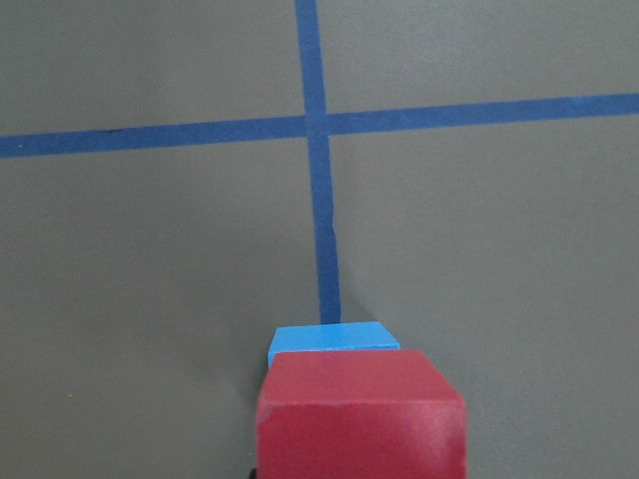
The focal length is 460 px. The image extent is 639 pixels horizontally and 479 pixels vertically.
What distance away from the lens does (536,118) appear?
8.62 inches

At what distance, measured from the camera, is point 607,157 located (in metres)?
0.22

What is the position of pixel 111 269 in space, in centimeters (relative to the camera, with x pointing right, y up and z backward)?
(-9.6, -1.3, -21.4)

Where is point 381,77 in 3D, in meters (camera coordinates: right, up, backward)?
(0.029, 0.077, -0.217)

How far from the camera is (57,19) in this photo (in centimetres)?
21.2

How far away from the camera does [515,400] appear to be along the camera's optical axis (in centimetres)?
21.9

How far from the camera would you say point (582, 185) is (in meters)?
0.22

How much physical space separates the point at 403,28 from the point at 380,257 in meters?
0.11

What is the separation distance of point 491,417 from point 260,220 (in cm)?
14.4

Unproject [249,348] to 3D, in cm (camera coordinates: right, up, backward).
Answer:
(-3.3, -5.0, -21.6)

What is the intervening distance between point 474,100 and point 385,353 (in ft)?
0.45

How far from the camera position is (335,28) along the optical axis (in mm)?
216

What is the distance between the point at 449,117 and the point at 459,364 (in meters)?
0.12

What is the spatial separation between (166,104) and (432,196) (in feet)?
0.43

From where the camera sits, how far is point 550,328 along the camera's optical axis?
0.720ft

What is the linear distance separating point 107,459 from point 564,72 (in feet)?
0.92

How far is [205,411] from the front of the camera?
215mm

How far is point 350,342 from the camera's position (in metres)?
0.18
